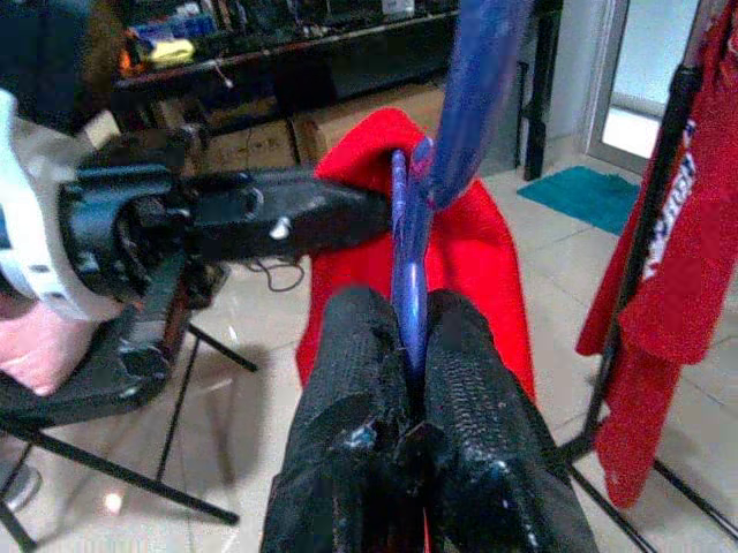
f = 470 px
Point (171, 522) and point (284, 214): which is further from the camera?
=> Point (171, 522)
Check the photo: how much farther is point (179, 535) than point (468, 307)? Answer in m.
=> 0.825 m
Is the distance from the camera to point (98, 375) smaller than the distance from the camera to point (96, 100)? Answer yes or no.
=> No
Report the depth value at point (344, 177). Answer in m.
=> 0.152 m
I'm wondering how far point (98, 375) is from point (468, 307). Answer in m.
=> 0.856 m
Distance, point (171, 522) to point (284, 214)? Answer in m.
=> 1.013 m
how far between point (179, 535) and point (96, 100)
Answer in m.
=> 1.000 m
